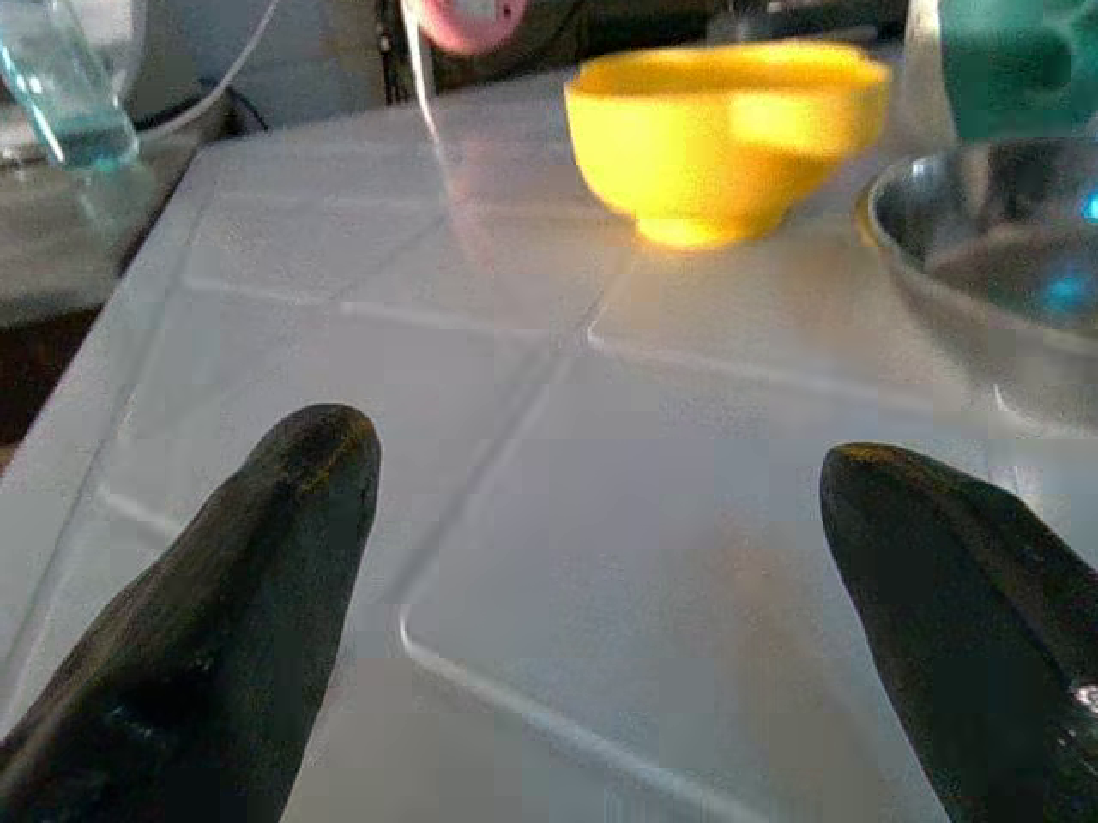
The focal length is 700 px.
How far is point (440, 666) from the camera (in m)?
0.12
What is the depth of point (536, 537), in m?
0.14
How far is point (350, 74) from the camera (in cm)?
85.7
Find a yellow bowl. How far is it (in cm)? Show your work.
Location: (699, 141)
Opposite edges: (576, 155), (878, 136)
Apparent size = √((878 − 576)² + (155 − 136)²) = 303 px
Real size ≈ 10.0 cm
Depth = focal length × real size ÷ apparent size = 700 × 10.0 ÷ 303 = 23.1 cm
